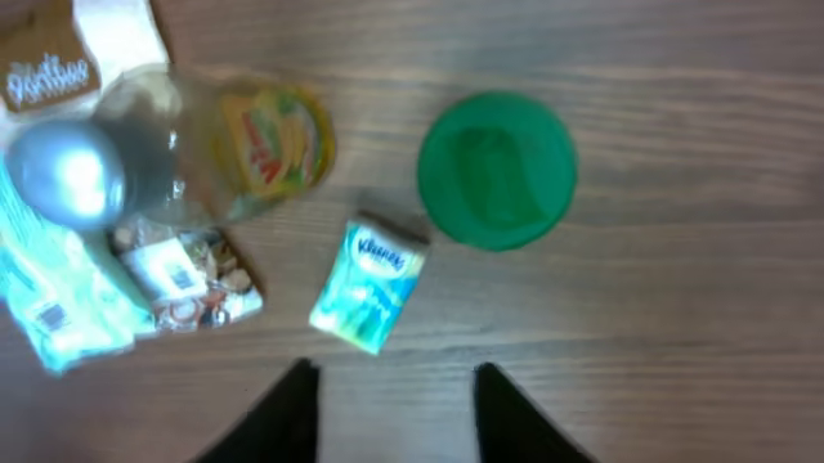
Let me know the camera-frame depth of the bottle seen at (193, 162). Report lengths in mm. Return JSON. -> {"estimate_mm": 130}
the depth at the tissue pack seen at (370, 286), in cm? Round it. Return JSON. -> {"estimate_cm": 25}
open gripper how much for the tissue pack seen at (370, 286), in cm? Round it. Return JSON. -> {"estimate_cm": 5}
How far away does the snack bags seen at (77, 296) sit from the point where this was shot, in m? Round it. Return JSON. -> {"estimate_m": 0.24}
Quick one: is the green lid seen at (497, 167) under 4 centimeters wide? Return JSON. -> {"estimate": false}
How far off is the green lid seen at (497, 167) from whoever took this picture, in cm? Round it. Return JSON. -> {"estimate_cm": 17}
